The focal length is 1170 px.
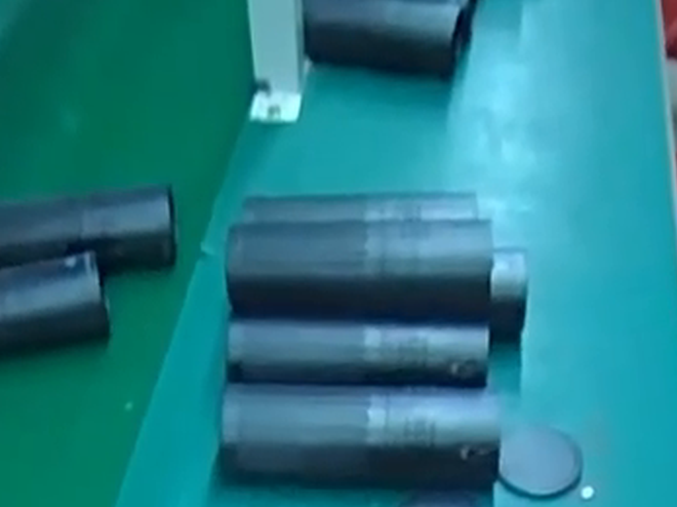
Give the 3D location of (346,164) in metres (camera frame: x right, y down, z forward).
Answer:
(0.006, -0.077, 1.047)

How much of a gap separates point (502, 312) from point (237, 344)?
171 mm

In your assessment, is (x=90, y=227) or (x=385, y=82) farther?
(x=385, y=82)

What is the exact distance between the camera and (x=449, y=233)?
0.723 m

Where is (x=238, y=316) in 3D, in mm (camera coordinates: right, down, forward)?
(-62, 40, 729)

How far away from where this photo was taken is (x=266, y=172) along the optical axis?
1038 millimetres

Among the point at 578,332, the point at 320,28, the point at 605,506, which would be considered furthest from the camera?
the point at 320,28

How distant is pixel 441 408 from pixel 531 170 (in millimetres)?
339

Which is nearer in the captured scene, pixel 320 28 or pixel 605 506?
pixel 605 506

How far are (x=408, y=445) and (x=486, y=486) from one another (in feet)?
0.171

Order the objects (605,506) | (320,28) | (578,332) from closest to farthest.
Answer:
(605,506) → (578,332) → (320,28)

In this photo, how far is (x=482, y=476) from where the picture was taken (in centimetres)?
67.7

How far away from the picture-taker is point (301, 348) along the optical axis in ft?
2.393

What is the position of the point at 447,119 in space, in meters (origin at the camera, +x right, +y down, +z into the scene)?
(0.094, -0.115, 1.042)

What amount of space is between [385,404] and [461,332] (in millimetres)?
79

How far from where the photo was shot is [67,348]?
81.5cm

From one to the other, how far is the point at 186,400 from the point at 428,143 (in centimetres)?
35.8

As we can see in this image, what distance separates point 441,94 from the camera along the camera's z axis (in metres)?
1.054

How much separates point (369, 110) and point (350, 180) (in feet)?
0.206

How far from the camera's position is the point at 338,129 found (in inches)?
40.58

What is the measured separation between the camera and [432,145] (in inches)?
40.70

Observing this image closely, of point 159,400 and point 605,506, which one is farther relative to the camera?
point 159,400

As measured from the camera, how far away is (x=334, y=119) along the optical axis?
1.030 m
